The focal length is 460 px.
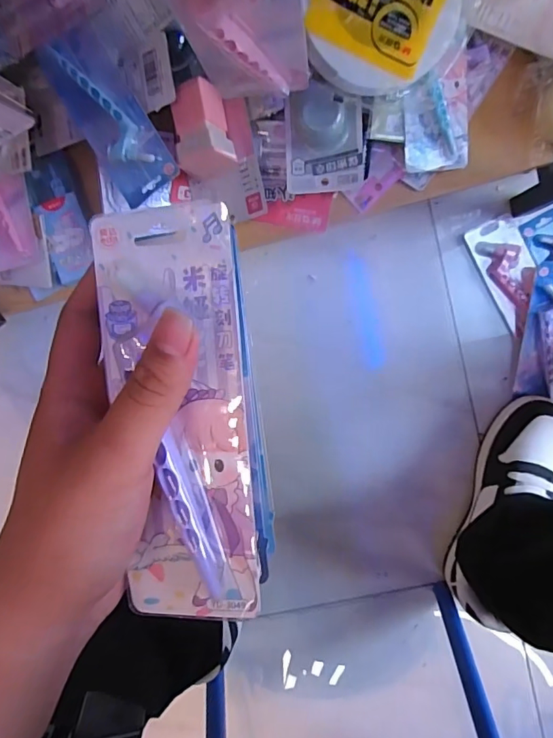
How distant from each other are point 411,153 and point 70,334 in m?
0.389

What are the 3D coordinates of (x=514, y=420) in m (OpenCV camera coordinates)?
(0.304, 0.066, 0.593)

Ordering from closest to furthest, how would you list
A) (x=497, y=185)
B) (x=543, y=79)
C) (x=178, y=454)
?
(x=178, y=454) < (x=543, y=79) < (x=497, y=185)

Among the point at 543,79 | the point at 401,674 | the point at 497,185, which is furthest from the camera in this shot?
the point at 401,674

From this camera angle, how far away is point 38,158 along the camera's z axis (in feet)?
1.670

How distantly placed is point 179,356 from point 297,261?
1.525 feet

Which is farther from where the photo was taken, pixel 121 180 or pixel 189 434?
pixel 121 180

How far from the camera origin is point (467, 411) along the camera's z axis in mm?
625

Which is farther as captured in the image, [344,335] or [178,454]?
[344,335]

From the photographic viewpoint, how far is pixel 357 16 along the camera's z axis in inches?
15.49

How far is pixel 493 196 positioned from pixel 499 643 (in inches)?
24.91

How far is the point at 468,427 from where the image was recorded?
62.8cm

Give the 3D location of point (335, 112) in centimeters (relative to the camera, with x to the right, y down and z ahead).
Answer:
(5.5, -23.8, 43.1)

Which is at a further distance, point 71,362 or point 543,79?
point 543,79

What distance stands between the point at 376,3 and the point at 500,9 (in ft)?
0.443

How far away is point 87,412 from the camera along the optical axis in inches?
7.91

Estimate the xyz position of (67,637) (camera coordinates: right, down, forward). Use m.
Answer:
(-0.085, 0.109, 0.188)

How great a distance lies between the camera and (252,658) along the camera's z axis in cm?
68.4

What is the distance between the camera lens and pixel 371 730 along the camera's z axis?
0.702 meters

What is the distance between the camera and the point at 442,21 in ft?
1.308

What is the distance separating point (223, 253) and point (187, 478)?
0.328ft

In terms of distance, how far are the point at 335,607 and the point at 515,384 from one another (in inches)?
15.74

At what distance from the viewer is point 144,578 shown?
0.217 meters
